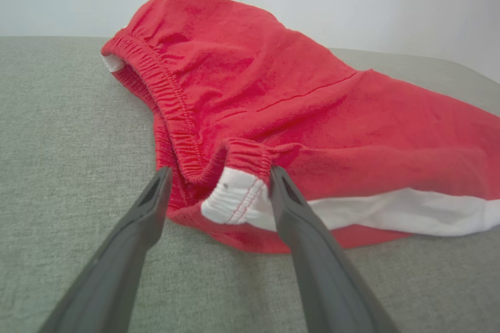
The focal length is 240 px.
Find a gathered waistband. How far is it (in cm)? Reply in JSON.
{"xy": [170, 107], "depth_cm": 15.2}
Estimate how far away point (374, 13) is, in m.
0.55
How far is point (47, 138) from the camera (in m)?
0.16
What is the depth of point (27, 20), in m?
0.41
